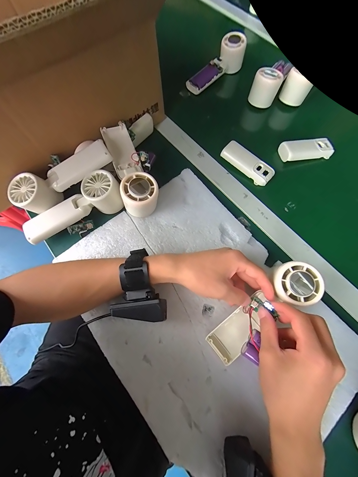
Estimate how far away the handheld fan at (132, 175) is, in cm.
32.8
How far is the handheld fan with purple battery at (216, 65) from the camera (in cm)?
45.8
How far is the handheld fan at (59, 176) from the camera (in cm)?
31.6
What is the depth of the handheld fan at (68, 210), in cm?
31.3
